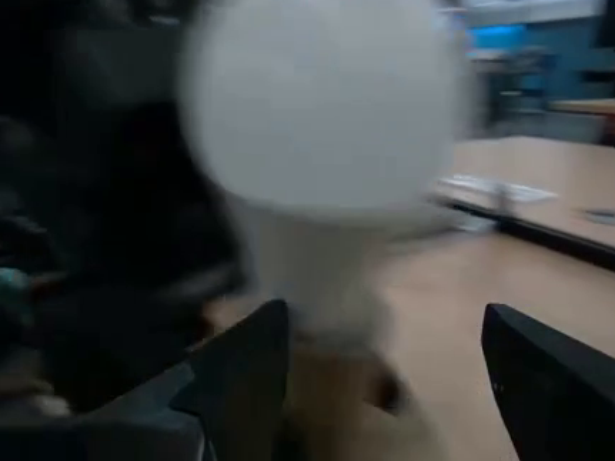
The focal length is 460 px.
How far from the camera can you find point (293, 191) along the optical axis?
9.2cm

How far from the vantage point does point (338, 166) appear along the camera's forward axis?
0.091 m

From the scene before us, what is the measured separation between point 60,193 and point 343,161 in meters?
0.117

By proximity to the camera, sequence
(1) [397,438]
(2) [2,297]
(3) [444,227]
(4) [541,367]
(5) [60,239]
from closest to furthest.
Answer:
1. (4) [541,367]
2. (2) [2,297]
3. (5) [60,239]
4. (1) [397,438]
5. (3) [444,227]

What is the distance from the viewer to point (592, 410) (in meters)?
0.063

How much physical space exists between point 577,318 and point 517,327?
335 millimetres

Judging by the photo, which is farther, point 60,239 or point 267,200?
point 60,239

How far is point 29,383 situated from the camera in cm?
13.6

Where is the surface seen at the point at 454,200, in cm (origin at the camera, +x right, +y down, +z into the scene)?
(21.8, -4.4, 68.0)

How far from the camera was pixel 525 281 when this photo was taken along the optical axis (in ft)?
1.429

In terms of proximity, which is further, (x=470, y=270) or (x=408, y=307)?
(x=470, y=270)

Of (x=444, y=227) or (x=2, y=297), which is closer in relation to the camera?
(x=2, y=297)

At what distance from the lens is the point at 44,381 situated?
5.51 inches

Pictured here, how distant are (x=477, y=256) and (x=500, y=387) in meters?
0.433

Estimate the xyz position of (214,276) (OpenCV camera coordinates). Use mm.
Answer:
(-35, 17, 181)

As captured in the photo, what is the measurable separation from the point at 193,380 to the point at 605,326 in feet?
1.253

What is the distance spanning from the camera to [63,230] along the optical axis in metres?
0.169

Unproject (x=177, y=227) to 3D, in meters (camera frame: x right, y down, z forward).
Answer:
(-0.045, -0.001, 0.169)

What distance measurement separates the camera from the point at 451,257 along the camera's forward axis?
49.9cm

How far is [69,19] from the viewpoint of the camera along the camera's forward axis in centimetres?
17.5

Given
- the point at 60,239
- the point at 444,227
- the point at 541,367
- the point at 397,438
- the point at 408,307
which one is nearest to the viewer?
the point at 541,367

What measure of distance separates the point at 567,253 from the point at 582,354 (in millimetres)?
485

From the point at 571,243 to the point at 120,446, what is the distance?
550mm
